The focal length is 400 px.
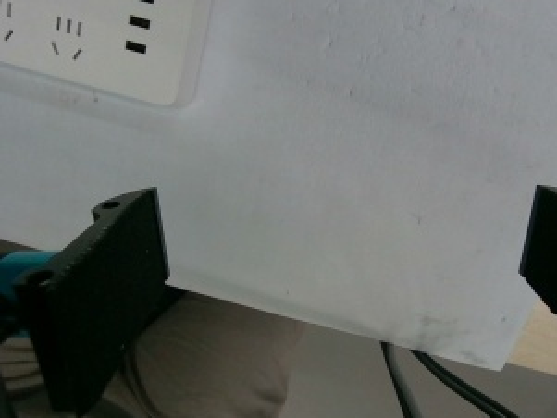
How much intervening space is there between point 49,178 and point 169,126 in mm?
98

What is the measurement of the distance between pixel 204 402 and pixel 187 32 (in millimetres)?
402

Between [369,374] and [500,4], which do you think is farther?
[369,374]

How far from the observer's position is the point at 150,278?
0.099 metres

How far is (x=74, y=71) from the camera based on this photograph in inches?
9.72

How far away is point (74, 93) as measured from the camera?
0.279m

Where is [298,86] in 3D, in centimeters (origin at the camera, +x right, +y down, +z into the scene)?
(1.4, -8.1, 26.2)

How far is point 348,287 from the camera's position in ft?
0.963

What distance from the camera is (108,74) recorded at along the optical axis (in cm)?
24.5

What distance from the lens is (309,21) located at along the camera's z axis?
251mm

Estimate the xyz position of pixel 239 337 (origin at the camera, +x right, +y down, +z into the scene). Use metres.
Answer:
(-0.044, 0.147, 0.465)

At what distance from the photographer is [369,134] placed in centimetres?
26.4

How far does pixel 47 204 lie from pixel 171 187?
0.308ft

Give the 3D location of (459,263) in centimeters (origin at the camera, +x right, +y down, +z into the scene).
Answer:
(12.9, 3.9, 27.9)

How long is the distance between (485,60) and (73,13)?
0.250 meters

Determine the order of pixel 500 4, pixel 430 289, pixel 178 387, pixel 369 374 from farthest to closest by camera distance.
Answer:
pixel 369 374 > pixel 178 387 > pixel 430 289 > pixel 500 4

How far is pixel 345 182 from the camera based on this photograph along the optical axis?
27.4 cm

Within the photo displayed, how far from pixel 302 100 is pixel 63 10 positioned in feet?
0.489

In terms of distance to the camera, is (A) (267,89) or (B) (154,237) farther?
(A) (267,89)

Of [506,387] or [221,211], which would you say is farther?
[506,387]

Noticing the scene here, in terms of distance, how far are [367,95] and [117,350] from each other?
0.728ft

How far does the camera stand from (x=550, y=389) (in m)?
1.043

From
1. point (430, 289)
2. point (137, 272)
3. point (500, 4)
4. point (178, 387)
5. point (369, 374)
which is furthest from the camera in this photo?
point (369, 374)
